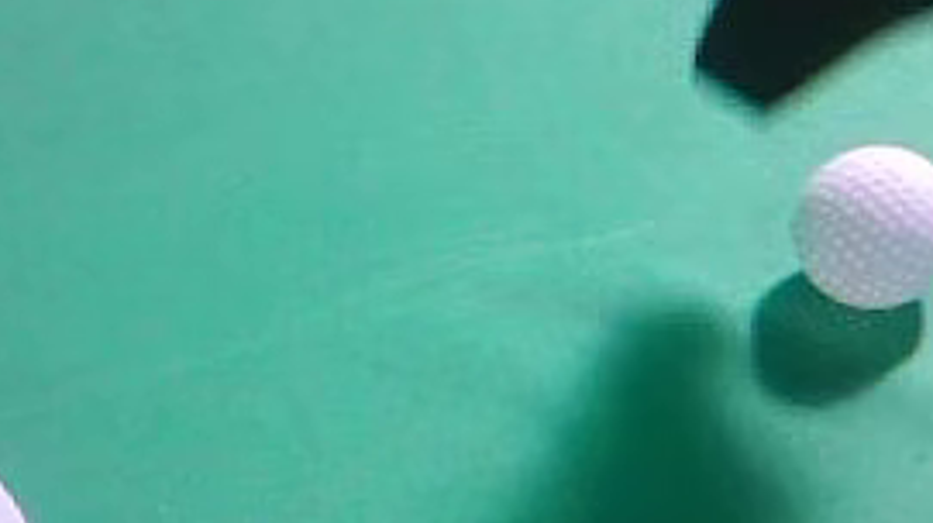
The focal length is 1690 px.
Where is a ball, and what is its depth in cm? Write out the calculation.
Pixel: (879, 221)
Endpoints: (879, 146), (879, 307)
Apparent size = 307 - 146 = 161 px
Physical size ≈ 3.9 cm
Depth = focal length * physical size / apparent size = 1690 * 3.9 / 161 = 40.9 cm
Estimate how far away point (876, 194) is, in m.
0.41
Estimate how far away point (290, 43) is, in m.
0.53
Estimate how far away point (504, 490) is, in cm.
40.3
